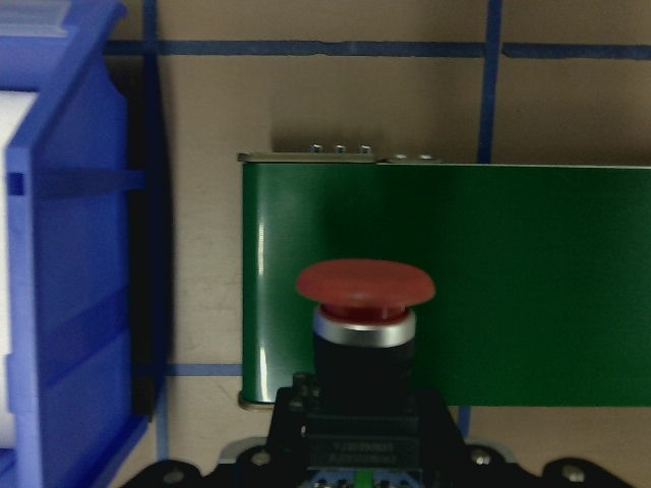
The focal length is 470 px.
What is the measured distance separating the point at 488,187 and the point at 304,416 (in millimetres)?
193

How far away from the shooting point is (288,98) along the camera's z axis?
0.335m

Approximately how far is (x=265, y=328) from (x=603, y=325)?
209 millimetres

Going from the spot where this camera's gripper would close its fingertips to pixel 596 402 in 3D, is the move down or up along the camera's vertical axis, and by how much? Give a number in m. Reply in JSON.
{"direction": "down", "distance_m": 0.041}

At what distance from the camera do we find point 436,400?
0.483ft

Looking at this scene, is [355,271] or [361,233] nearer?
[355,271]

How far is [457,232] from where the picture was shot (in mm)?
282

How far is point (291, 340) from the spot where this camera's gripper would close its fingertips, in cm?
13.7

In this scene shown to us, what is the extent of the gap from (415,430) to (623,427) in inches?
13.29

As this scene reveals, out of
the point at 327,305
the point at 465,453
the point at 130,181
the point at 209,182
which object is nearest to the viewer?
the point at 465,453

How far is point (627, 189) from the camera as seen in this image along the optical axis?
278 millimetres

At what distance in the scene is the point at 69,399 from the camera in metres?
0.269

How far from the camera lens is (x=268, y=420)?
0.376 m

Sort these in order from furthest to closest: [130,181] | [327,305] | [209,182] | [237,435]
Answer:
[237,435]
[209,182]
[130,181]
[327,305]

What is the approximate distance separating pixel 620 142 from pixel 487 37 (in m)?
0.124

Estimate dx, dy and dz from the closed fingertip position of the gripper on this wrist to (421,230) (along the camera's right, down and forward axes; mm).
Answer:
(43, -67, 122)

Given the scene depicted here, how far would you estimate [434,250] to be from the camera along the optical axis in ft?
0.932

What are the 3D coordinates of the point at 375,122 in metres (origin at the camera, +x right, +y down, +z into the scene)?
(0.034, -0.088, 0.338)

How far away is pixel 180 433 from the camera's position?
37.7 centimetres

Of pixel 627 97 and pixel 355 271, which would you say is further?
pixel 627 97

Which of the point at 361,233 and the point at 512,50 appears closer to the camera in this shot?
the point at 361,233

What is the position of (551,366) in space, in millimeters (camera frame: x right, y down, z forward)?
(140, 75, 294)

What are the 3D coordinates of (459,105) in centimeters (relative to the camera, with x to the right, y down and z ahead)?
(9.3, -10.0, 33.6)

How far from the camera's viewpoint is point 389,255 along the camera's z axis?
0.934 ft

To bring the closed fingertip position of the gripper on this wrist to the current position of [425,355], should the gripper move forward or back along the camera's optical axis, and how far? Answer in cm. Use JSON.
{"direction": "forward", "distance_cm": 13.4}

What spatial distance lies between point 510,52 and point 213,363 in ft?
1.039

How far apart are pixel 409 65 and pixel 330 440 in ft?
0.909
